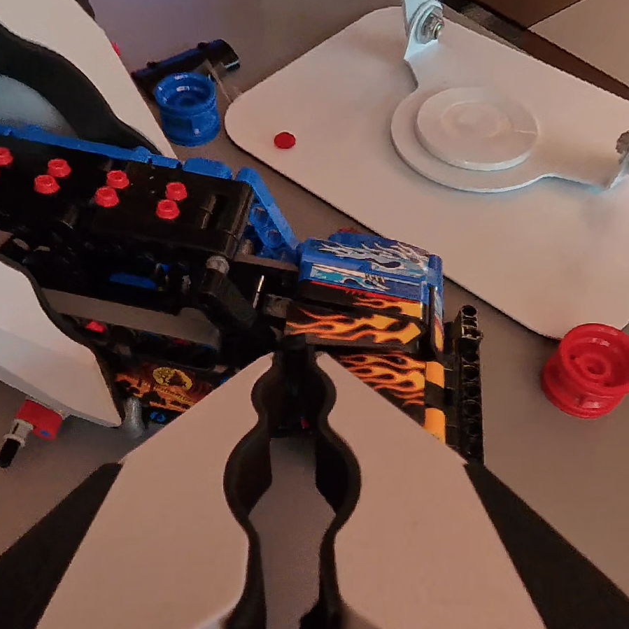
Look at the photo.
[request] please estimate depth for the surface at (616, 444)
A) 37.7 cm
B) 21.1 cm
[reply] B
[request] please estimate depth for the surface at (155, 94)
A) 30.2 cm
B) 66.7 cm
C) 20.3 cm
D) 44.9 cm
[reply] A
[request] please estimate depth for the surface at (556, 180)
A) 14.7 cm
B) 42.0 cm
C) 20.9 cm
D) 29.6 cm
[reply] D
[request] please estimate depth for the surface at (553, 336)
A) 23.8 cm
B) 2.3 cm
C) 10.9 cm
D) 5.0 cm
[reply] A
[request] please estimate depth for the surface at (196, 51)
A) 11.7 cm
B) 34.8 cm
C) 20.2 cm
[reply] B
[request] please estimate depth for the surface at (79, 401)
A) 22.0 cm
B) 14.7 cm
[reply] B
